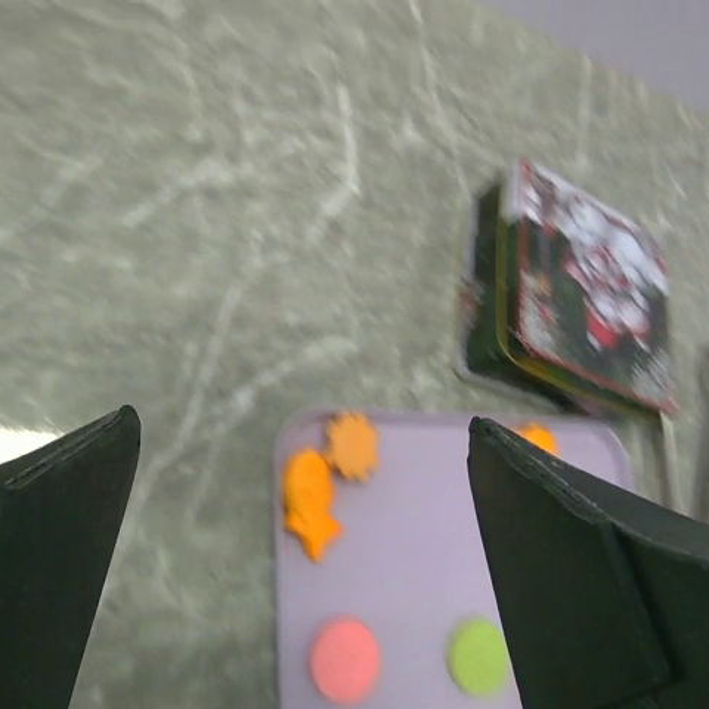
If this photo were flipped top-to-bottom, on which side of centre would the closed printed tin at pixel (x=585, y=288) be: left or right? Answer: right
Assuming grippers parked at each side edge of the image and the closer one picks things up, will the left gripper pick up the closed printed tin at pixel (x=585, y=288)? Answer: no
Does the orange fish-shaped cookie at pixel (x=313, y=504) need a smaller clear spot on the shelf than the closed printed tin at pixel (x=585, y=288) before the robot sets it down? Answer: yes
